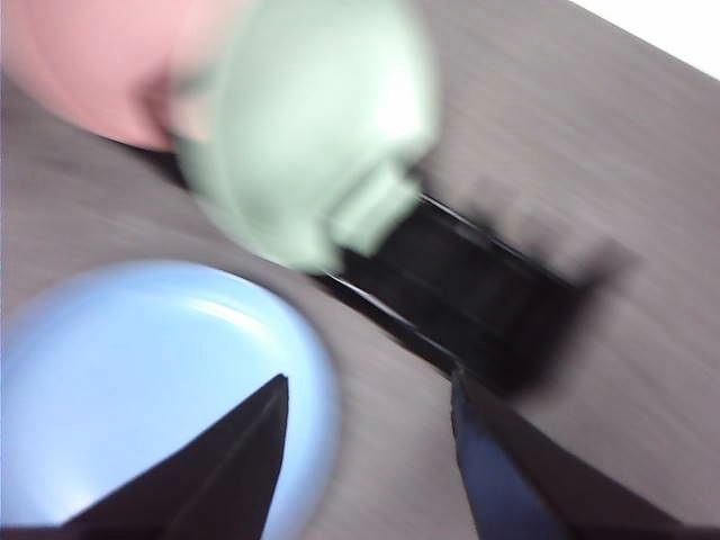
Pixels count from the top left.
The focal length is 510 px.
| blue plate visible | yes |
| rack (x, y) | x=474, y=293 |
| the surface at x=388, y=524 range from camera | 30 centimetres |
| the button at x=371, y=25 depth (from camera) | not in this picture |
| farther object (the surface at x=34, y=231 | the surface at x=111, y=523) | the surface at x=34, y=231 |
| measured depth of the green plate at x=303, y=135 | 35 centimetres |
